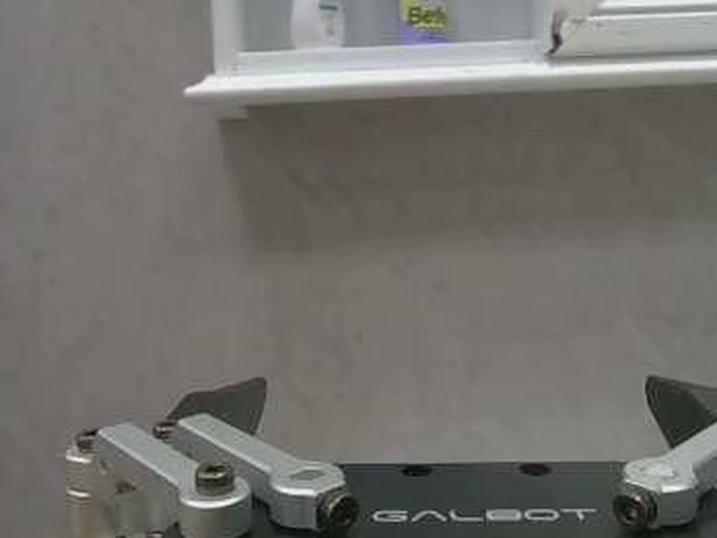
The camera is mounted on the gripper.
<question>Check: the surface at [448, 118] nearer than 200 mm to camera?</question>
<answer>no</answer>
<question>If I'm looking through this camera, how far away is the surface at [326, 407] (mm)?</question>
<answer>250</answer>
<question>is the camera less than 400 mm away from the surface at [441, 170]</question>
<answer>yes</answer>
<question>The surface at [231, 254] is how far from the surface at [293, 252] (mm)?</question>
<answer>19</answer>
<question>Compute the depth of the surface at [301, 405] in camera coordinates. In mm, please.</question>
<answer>250</answer>
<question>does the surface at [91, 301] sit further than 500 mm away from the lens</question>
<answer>no</answer>
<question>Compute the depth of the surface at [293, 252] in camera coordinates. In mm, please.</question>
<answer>248</answer>
